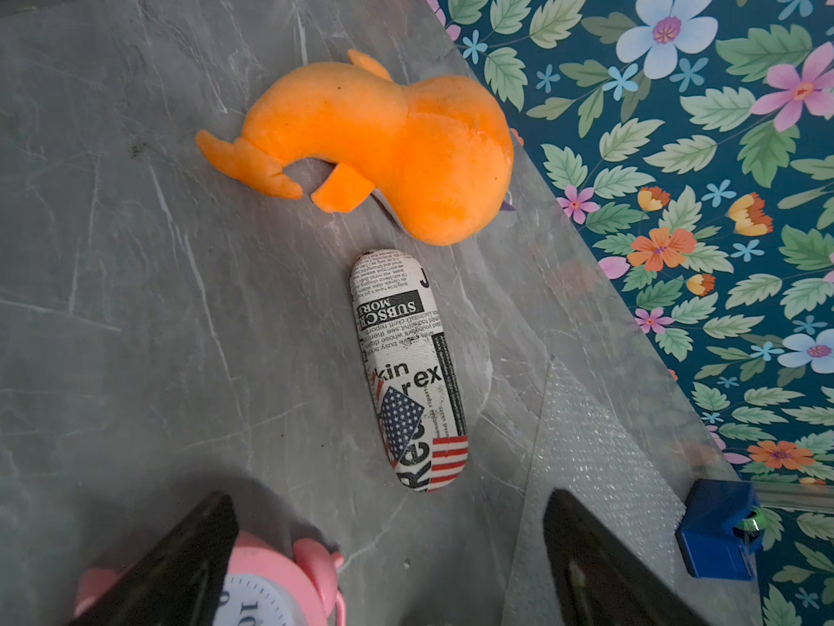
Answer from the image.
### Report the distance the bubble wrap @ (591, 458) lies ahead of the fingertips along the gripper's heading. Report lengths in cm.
22.5 centimeters.

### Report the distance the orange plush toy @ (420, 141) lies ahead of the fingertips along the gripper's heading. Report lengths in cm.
20.6 centimeters.

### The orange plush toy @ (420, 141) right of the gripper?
Yes.

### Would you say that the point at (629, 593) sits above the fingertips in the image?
No.

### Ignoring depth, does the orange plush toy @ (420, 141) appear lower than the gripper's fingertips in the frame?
No.

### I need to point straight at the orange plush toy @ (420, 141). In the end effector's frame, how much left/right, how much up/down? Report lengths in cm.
Right: 1.4 centimeters and up: 6.5 centimeters.

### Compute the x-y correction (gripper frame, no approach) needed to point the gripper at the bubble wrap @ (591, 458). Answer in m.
Right: 0.213 meters and down: 0.243 meters.

